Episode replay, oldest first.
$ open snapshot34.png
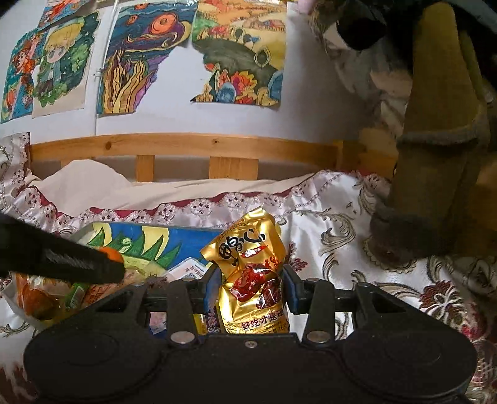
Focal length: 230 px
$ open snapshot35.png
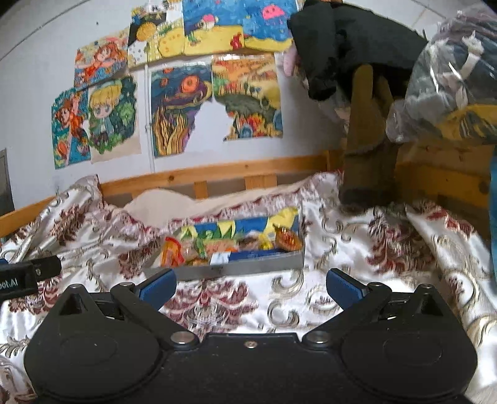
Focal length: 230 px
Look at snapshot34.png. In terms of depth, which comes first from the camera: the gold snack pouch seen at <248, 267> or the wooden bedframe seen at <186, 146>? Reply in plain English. Between the gold snack pouch seen at <248, 267> and the wooden bedframe seen at <186, 146>, the one more in the foreground is the gold snack pouch.
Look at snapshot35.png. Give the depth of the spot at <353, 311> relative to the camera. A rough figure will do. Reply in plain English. The spot at <353, 311> appears at a camera distance of 69 mm.
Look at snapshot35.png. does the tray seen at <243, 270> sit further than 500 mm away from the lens no
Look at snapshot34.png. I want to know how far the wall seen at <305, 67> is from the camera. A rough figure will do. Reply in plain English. In camera coordinates, the wall seen at <305, 67> has a depth of 519 mm.
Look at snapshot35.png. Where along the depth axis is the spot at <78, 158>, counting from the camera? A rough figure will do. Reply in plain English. Looking through the camera, the spot at <78, 158> is about 783 mm away.
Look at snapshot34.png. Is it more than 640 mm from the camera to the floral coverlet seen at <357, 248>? no
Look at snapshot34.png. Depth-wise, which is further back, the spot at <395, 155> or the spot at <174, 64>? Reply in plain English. As for the spot at <395, 155> and the spot at <174, 64>, the farther away is the spot at <174, 64>.
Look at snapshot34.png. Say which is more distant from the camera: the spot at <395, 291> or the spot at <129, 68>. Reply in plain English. Looking at the spot at <395, 291> and the spot at <129, 68>, the one further back is the spot at <129, 68>.
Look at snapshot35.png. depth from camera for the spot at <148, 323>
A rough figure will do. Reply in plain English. The range from the camera to the spot at <148, 323> is 60 mm.
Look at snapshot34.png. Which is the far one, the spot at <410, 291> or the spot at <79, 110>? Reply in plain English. Out of the spot at <410, 291> and the spot at <79, 110>, the one further from the camera is the spot at <79, 110>.
